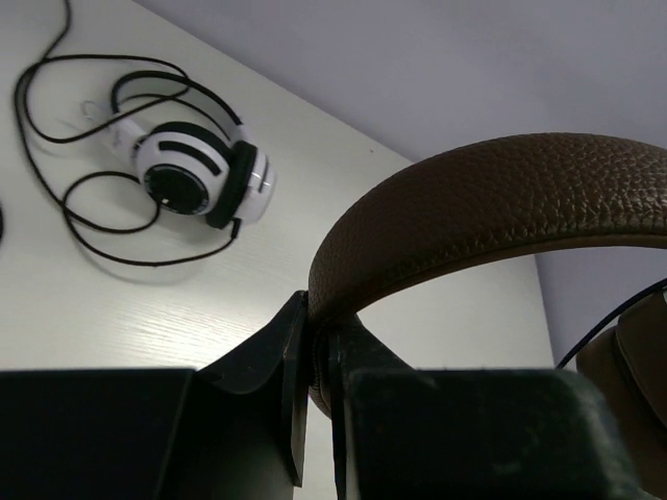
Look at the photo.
Between pixel (502, 195) and pixel (106, 469), the one that comes first in depth is pixel (106, 469).
In this image, the depth of pixel (195, 291) is roughly 44.0cm.
Given pixel (327, 42) and pixel (75, 49), the farther one from the lens is pixel (327, 42).
